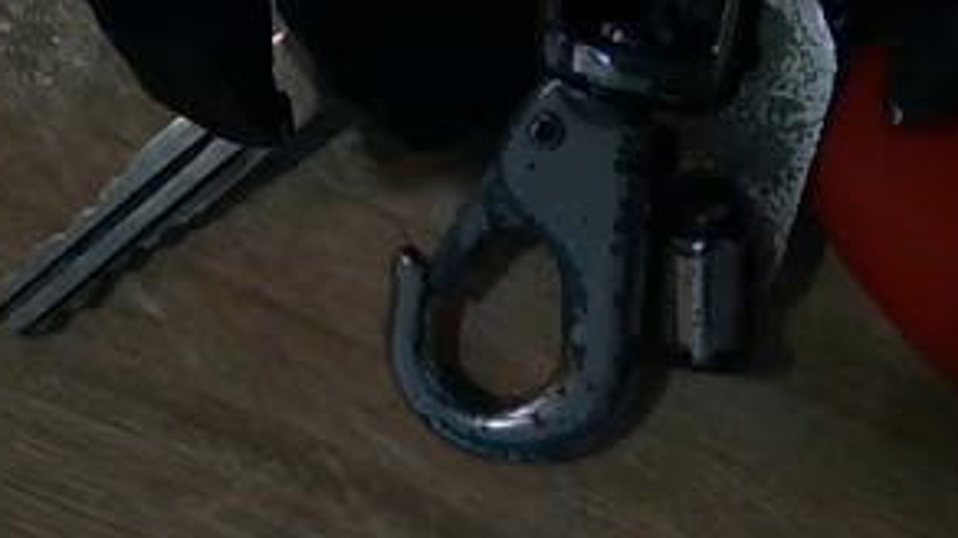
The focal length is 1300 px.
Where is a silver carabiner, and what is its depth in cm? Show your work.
Position in the image: (572, 175)
Edges: (512, 461), (528, 100)
Apparent size = √((528 − 512)² + (461 − 100)²) = 361 px
Actual size ≈ 3.4 cm
Distance = focal length × actual size / apparent size = 1300 × 3.4 / 361 = 12.2 cm
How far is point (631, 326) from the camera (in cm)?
11.8
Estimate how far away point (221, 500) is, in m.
0.131
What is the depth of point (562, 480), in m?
0.128
